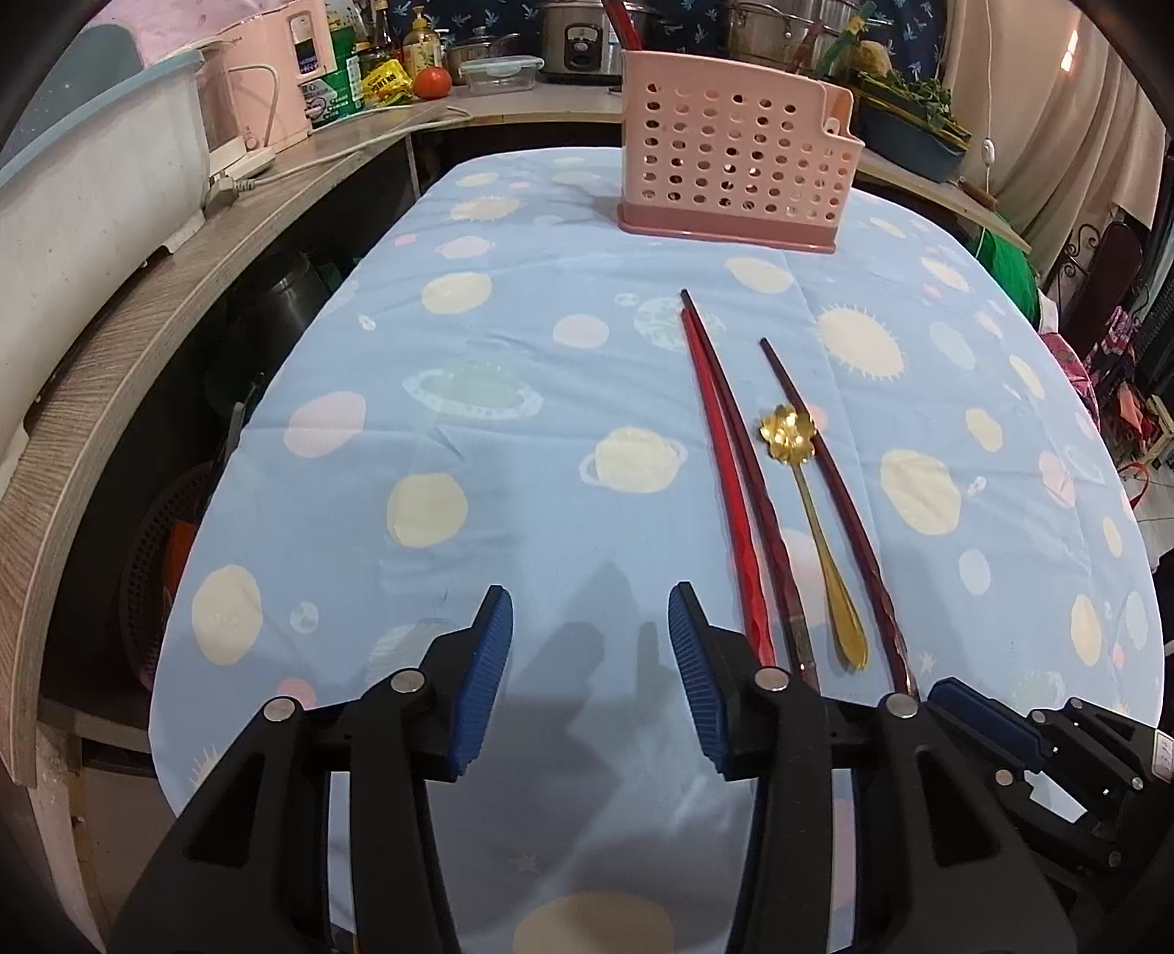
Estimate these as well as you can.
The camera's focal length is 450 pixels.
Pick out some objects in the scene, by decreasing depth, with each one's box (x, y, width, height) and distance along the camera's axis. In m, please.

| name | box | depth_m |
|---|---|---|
| pink plastic basket | [618, 51, 246, 201] | 0.245 |
| gold flower spoon | [760, 406, 109, 263] | 0.190 |
| red chopstick | [684, 321, 92, 345] | 0.152 |
| red chopstick | [681, 290, 138, 401] | 0.144 |
| dark brown chopstick | [760, 338, 159, 361] | 0.141 |

